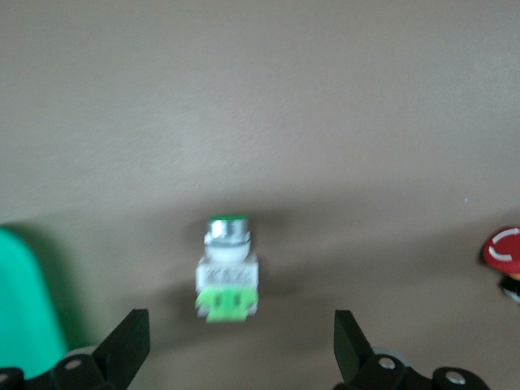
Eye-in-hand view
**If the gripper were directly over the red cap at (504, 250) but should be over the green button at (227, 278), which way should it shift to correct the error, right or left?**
Left.

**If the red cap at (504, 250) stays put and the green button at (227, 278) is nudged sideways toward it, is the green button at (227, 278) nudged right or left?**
Right.

